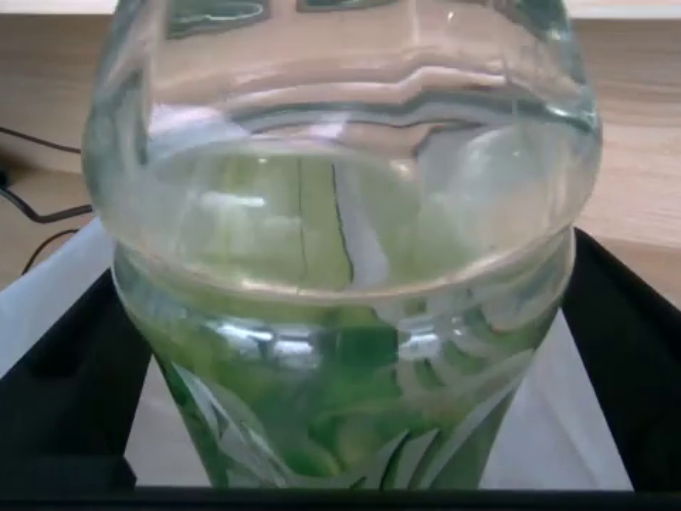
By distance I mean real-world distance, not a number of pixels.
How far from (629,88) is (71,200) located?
410 millimetres

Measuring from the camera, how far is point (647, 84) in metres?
0.276

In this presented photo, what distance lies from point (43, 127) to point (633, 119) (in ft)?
1.516

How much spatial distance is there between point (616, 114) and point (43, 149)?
18.05 inches

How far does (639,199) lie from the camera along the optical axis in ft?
1.032

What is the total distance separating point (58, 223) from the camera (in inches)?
13.79

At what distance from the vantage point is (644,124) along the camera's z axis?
0.289 metres

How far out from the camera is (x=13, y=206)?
37.4 centimetres

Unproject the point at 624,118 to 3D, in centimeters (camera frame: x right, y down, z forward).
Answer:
(17.5, -8.5, 28.9)

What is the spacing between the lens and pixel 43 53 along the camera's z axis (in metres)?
0.361

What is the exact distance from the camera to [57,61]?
0.364m

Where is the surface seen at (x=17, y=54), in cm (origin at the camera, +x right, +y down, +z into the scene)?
(-26.3, -16.4, 36.8)

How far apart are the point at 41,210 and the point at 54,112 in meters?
0.093

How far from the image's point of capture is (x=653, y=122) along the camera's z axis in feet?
0.942

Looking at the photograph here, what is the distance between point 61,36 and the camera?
350 millimetres

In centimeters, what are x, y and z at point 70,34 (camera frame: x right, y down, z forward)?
(-20.8, -17.0, 34.8)

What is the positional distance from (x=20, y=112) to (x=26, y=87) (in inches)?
1.15
